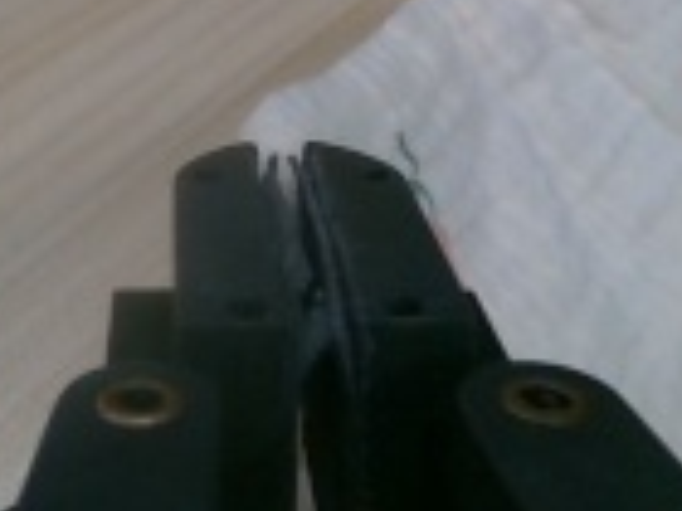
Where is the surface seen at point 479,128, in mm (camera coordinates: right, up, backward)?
(23, 23, -190)

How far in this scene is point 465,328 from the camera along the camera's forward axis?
81 millimetres

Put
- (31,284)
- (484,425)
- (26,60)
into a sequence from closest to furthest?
(484,425) → (31,284) → (26,60)

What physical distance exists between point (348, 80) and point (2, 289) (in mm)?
71

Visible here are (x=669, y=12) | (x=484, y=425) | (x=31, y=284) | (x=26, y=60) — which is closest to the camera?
(x=484, y=425)

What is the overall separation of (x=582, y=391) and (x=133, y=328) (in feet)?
0.12

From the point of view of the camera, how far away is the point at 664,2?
0.717 ft

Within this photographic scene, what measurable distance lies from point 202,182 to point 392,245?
0.02 metres

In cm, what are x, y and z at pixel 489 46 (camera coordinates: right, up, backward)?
(2.7, 3.9, -20.0)

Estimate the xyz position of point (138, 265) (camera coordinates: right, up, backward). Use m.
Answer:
(-0.031, -0.001, -0.161)

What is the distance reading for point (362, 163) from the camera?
11.0 centimetres

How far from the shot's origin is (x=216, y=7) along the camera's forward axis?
19.4cm

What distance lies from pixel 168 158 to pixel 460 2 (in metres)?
0.07

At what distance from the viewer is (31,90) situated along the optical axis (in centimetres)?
17.2

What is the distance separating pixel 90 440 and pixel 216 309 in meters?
0.02

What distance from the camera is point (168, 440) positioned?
0.227 feet

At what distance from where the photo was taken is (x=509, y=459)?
6.9 centimetres

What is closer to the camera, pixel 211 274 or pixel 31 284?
pixel 211 274

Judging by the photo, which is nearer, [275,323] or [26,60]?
[275,323]

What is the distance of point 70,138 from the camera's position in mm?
170

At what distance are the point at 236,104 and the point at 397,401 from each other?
0.11 metres

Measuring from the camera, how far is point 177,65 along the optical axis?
18.4 centimetres

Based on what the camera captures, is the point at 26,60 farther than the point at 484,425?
Yes
